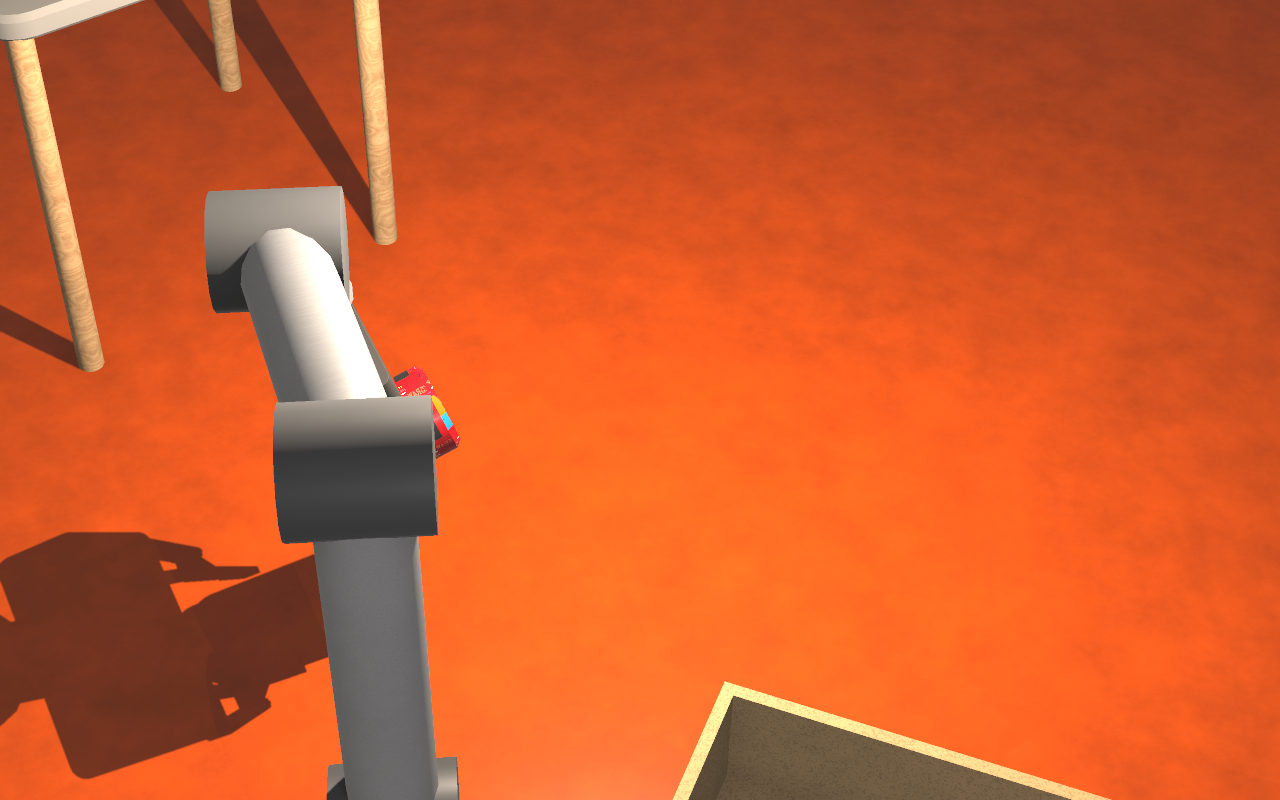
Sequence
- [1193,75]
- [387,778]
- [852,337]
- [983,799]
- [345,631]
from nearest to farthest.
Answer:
[345,631]
[387,778]
[983,799]
[852,337]
[1193,75]

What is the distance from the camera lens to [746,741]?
72.73 inches

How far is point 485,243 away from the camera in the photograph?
244.2cm

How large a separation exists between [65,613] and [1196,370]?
124.5 cm

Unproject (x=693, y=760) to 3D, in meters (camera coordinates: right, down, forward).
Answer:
(0.046, 0.308, 1.759)

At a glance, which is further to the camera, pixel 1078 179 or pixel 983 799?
pixel 1078 179

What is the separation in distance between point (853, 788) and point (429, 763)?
0.429m

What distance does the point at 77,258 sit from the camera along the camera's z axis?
216.5 cm

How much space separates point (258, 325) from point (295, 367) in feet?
0.318

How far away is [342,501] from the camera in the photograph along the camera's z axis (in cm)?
135.1

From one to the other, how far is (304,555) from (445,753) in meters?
0.290

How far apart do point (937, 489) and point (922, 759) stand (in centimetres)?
45.1

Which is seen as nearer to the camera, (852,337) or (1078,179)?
(852,337)

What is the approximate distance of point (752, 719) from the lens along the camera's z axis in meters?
1.823

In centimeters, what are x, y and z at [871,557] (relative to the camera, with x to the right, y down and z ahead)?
(23.5, 16.0, 209.2)

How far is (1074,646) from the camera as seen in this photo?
2.013 m

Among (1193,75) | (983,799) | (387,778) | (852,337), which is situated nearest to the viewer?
(387,778)

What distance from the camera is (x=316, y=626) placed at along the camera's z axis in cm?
201.3

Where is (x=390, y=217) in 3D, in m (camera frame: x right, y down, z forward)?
(-0.292, -0.214, 2.412)

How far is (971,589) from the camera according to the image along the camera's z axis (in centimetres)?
206.4

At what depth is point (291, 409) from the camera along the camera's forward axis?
1372mm

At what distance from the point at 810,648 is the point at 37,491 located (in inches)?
32.12
